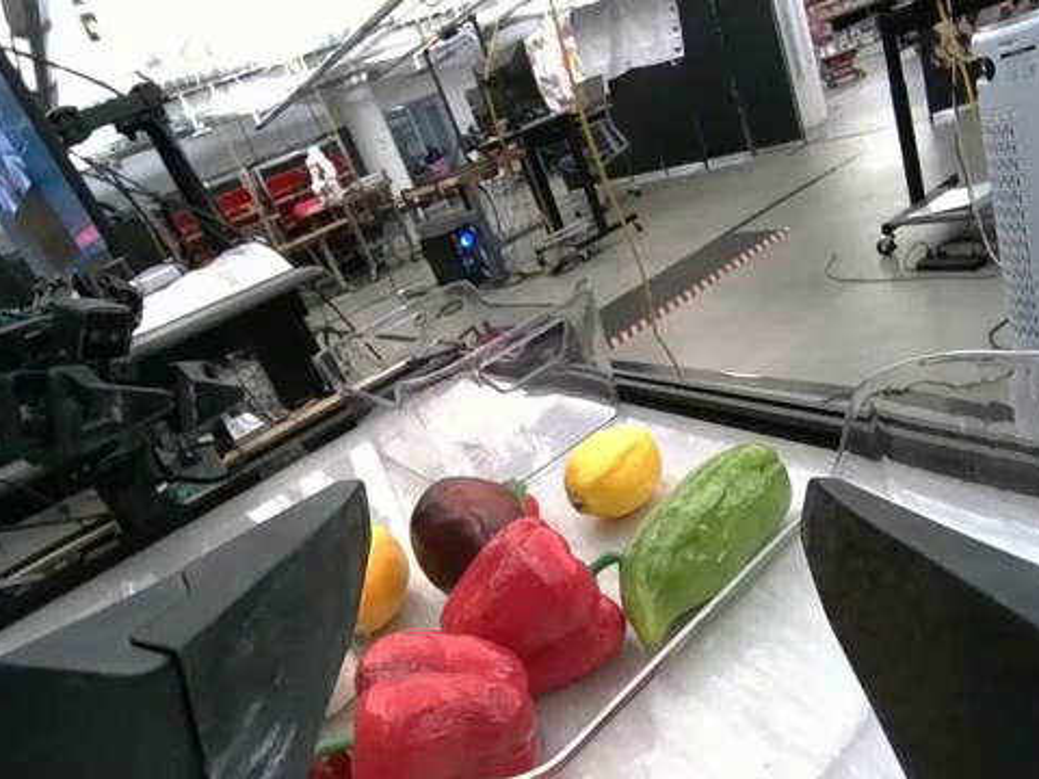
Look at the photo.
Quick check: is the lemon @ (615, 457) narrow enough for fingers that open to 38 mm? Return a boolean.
false

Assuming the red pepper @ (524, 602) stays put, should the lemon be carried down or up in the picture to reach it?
down

